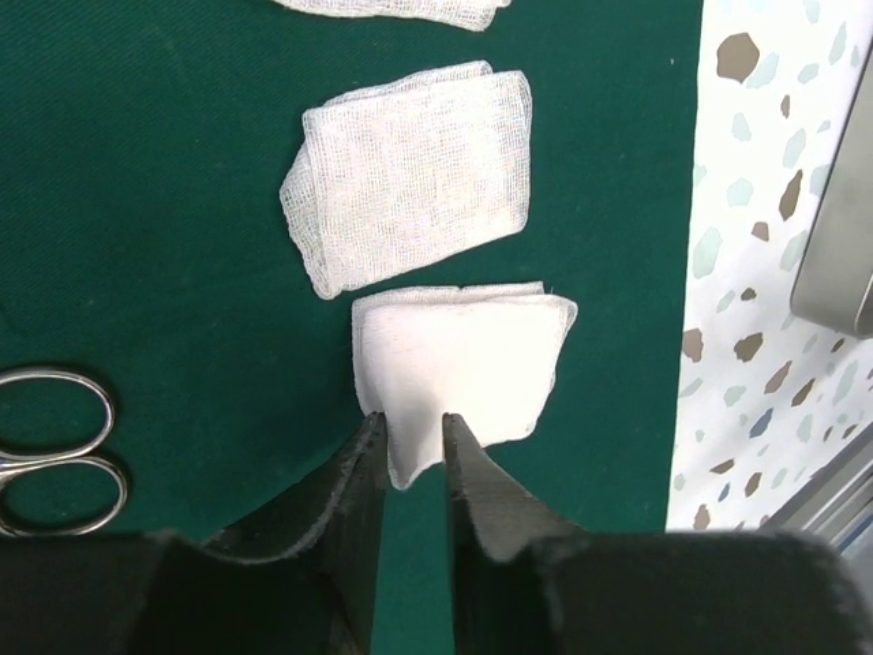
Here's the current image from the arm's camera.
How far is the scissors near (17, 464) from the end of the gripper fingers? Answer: 9.7 centimetres
